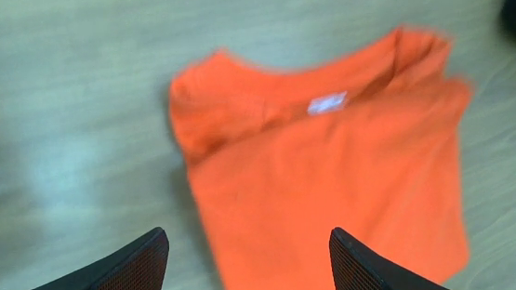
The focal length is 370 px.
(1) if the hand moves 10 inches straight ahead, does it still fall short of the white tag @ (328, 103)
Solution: No
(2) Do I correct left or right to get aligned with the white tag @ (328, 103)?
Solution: Right
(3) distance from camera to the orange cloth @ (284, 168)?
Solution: Around 10.3 inches
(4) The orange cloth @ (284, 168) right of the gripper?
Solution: Yes
